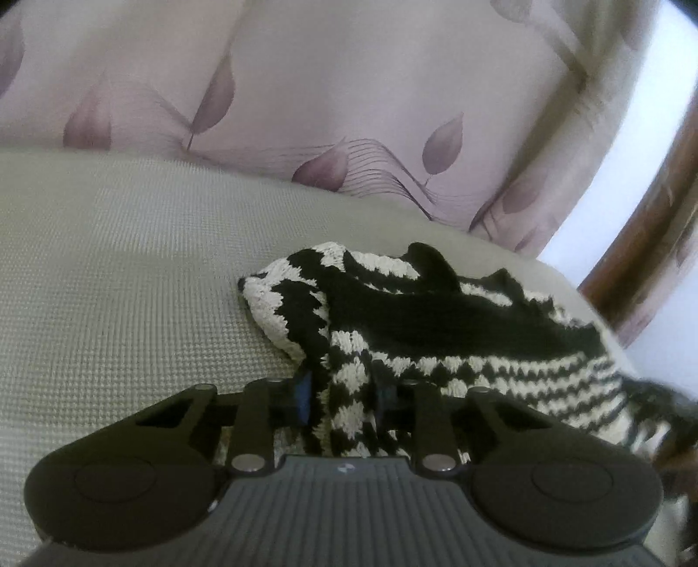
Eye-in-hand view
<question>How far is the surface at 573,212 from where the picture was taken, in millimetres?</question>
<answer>Approximately 551 millimetres.</answer>
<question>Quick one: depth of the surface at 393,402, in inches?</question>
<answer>Approximately 3.8 inches.</answer>
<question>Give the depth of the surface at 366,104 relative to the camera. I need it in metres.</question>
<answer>Approximately 0.284 metres.</answer>
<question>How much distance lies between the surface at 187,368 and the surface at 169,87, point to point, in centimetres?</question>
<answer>Approximately 24.1 centimetres.</answer>
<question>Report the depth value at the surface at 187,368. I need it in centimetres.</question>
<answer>Approximately 12.8 centimetres.</answer>
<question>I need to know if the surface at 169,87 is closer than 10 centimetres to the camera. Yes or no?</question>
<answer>No.</answer>
